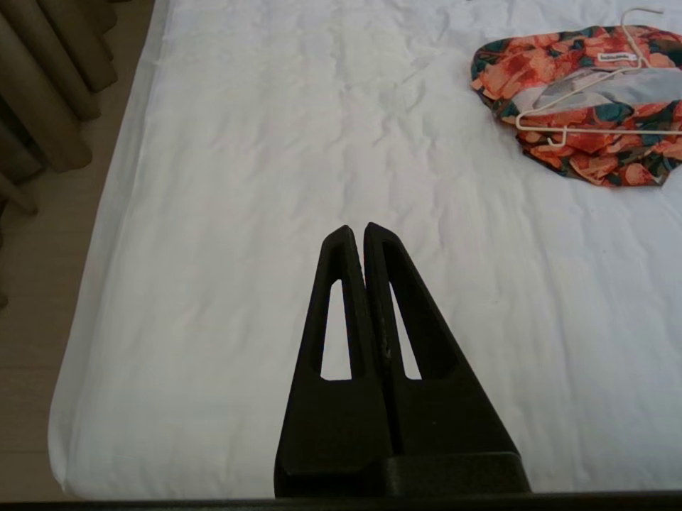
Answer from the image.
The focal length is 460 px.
Work out how far pixel (142, 372) is from the camera's viewpoint. (in m) Round it.
Around 0.51 m.

What distance separates pixel (114, 123) from the camera (m)? Round it.
Around 1.61 m.

Which object lies further away from the lens, pixel (196, 429) or pixel (223, 287)?
Pixel (223, 287).

In terms of distance from the camera, does pixel (474, 246) exceed pixel (278, 64)?
No.

